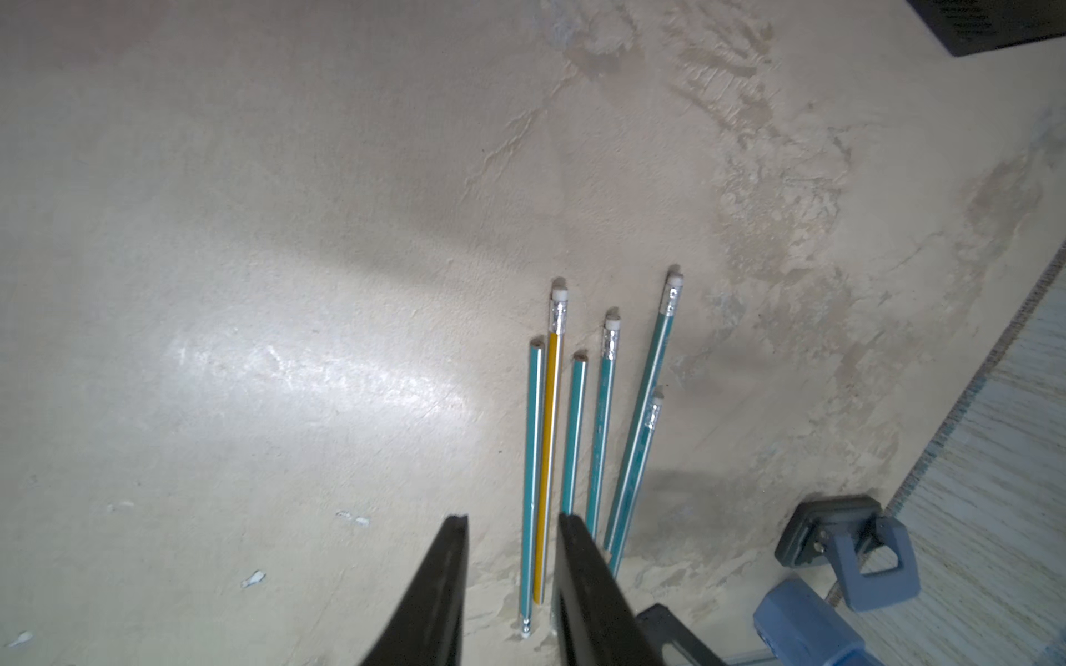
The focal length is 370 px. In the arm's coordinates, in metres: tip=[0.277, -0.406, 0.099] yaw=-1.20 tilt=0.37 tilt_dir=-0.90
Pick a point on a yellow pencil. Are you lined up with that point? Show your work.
Yellow pencil: at (557, 317)
Where the gripper would land: (457, 383)
Gap right in the picture ~ 0.046 m
Gap up in the picture ~ 0.025 m
Picture right, in the arm's axes = (cos(yaw), sin(yaw)) = (cos(-1.20), sin(-1.20)) = (0.362, -0.932)
Picture up, in the arm's axes = (-sin(yaw), cos(yaw)) = (0.932, 0.362)
Move = gap right * picture right + gap up * picture up = 0.046 * (0.362, -0.932) + 0.025 * (0.932, 0.362) = (0.040, -0.034) m
Goal = tip + move = (0.277, -0.406) + (0.040, -0.034) = (0.317, -0.440) m
Length of the move = sqrt(0.040**2 + (-0.034)**2) = 0.052 m
Lined up (within 0.02 m)? 0.052 >= 0.02, so no
